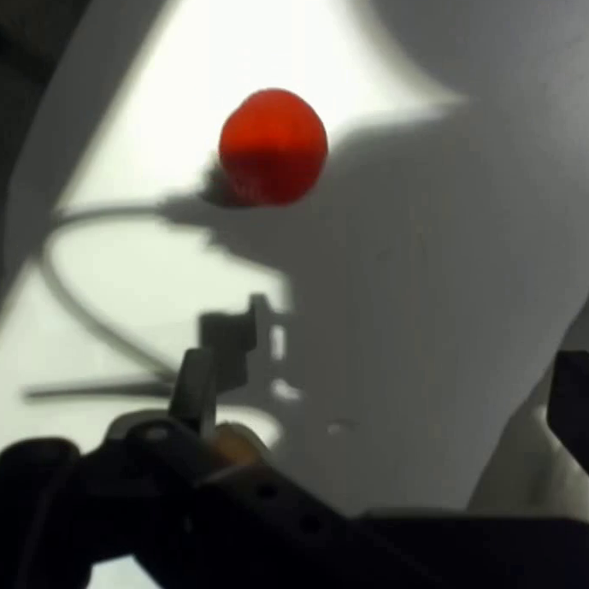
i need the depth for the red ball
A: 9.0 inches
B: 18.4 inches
A: 9.0 inches
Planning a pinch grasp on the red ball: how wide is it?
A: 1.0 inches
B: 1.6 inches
B: 1.6 inches
